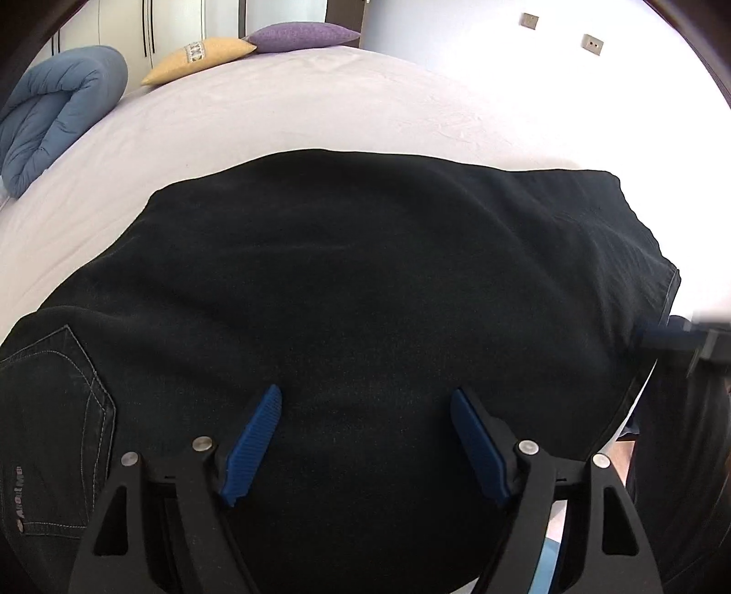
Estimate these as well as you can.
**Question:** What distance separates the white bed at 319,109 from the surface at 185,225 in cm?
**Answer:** 21.3 cm

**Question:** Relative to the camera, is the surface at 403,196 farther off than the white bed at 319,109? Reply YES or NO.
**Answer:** NO

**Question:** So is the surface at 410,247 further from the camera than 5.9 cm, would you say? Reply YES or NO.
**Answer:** YES

